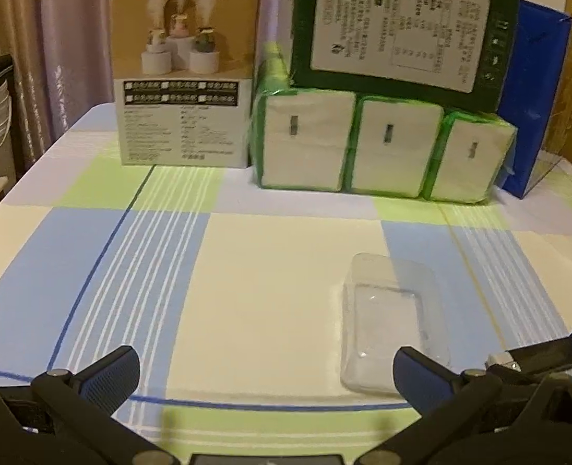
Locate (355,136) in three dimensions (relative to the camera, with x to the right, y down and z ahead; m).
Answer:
(0.061, -0.084, 0.333)

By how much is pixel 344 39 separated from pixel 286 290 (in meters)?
0.20

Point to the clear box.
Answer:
(393, 313)

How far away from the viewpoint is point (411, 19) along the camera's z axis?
275mm

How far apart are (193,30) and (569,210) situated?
481mm

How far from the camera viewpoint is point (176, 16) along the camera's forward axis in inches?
11.43

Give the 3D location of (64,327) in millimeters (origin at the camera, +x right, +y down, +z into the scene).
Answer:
(-138, 58, 210)

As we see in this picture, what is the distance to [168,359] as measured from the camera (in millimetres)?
204

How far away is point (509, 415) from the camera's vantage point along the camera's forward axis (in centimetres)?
7.7

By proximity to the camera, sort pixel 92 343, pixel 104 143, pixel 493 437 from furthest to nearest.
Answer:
pixel 104 143 > pixel 92 343 > pixel 493 437

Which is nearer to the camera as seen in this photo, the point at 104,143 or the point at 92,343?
the point at 92,343

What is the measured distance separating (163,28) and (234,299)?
238 mm

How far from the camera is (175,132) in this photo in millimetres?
356

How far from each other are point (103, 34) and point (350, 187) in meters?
1.20

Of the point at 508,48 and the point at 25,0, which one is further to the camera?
the point at 25,0

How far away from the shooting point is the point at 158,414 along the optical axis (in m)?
0.18

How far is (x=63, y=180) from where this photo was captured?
0.34 metres

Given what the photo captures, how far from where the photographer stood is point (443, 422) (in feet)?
0.23
